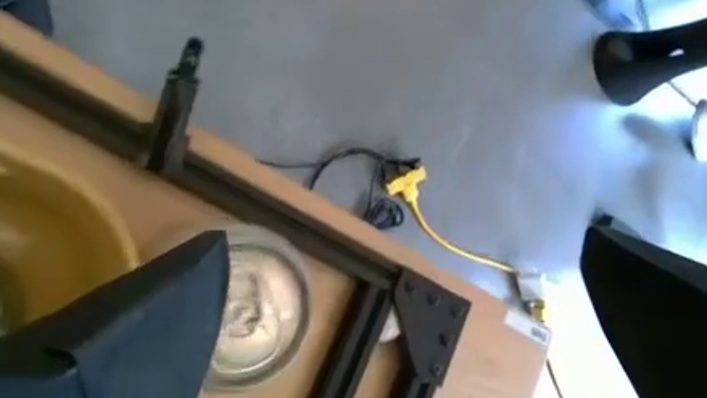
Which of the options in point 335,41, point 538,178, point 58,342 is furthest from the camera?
point 538,178

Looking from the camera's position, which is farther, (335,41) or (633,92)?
(633,92)

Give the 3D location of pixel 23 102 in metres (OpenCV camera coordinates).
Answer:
(-0.169, -0.049, 0.263)

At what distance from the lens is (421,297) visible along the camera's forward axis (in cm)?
35.4

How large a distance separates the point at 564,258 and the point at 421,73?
79.0 cm

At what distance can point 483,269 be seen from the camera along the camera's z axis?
5.141 ft

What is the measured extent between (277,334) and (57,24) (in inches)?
42.67

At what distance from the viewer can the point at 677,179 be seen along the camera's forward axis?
80.10 inches

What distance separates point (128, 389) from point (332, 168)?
1.29 metres

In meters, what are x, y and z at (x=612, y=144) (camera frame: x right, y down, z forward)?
(0.942, -0.199, 1.864)

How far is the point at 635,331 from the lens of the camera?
9.1 cm

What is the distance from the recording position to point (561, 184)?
1.73m

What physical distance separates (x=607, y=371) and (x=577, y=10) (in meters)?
1.27

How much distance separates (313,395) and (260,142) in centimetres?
99.7

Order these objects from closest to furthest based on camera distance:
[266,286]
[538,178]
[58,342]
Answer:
[58,342]
[266,286]
[538,178]

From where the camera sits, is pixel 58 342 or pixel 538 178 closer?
pixel 58 342

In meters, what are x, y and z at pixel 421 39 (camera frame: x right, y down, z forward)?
(0.198, -0.466, 1.496)

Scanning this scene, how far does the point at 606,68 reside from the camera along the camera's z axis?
1836mm

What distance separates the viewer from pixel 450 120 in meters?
1.53

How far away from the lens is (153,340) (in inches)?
3.04

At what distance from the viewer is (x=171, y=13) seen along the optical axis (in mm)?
1183

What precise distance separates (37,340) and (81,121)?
0.798 feet

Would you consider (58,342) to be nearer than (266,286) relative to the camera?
Yes
